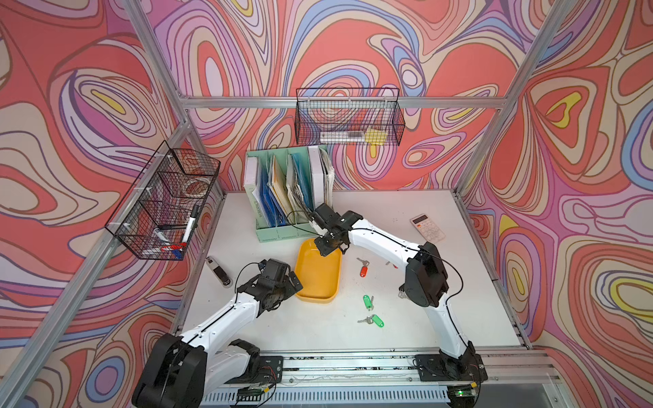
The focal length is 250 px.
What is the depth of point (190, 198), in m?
0.84
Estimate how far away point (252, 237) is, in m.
1.02
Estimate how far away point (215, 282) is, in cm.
93.1
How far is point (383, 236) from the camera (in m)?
0.61
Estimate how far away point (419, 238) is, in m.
1.06
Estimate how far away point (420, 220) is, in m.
1.10
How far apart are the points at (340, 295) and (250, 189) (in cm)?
49.9
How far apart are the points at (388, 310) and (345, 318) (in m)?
0.15
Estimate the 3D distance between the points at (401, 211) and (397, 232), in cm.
10.7
